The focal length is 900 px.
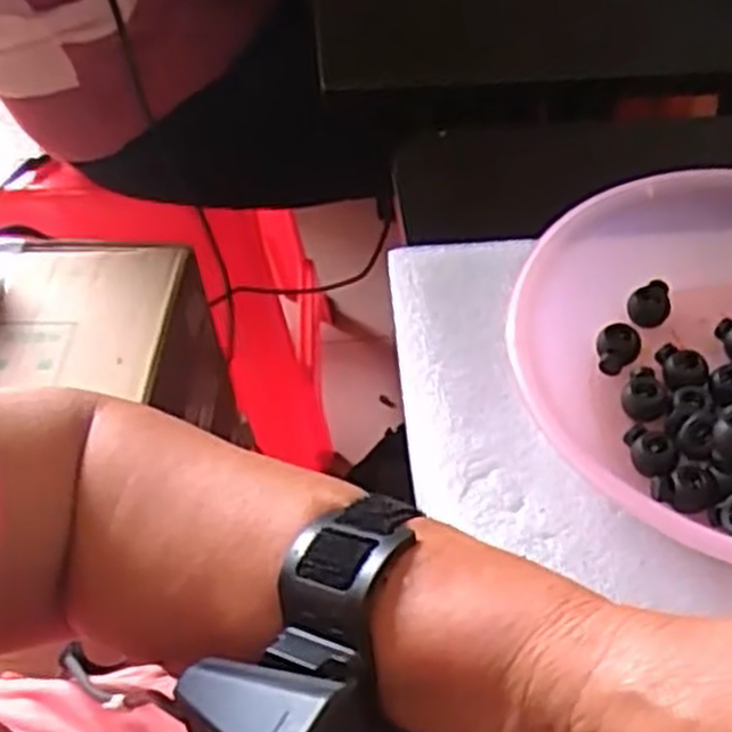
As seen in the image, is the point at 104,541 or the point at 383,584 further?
the point at 104,541

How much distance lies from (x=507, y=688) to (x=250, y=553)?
0.097 metres

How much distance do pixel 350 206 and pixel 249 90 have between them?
0.522 meters

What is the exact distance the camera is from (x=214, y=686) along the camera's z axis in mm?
268

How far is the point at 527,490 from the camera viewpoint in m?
0.334

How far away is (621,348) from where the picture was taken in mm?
361

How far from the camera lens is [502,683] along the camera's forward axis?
9.27 inches

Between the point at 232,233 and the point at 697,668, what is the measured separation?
31.14 inches

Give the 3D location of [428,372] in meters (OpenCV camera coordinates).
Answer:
(0.026, 0.003, 0.374)

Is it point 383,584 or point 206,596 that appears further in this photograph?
point 206,596

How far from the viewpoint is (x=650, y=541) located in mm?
315

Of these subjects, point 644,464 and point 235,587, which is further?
point 644,464

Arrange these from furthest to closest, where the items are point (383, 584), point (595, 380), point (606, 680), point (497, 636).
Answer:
1. point (595, 380)
2. point (383, 584)
3. point (497, 636)
4. point (606, 680)

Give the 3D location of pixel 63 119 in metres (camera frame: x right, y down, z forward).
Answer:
(-0.254, -0.206, 0.833)

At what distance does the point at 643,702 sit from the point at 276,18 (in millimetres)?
748

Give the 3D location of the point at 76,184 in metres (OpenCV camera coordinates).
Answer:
(-0.269, -0.167, 0.917)

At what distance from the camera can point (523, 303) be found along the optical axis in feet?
1.137

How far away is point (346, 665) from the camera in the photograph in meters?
0.260

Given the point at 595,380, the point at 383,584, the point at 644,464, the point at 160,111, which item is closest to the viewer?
the point at 383,584

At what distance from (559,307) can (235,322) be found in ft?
2.241

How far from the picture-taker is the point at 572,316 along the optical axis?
0.362m

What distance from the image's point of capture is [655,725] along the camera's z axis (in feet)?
0.647

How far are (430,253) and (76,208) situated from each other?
1.959 feet
